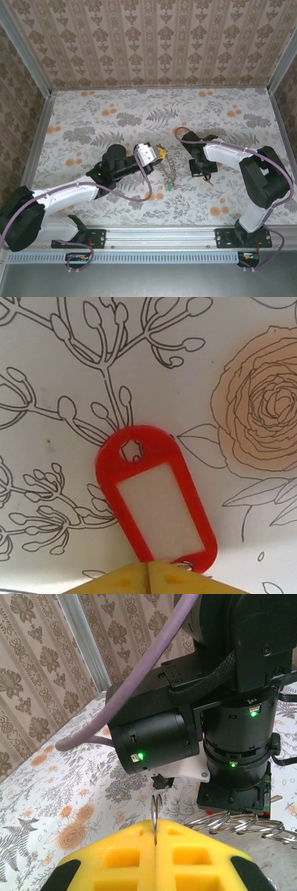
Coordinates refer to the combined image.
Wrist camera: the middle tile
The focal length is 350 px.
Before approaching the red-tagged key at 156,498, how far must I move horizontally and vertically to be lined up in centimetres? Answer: Shift 0.2cm right and 1.9cm up.
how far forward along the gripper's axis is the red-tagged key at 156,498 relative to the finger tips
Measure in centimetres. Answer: Around 0.9cm to go.
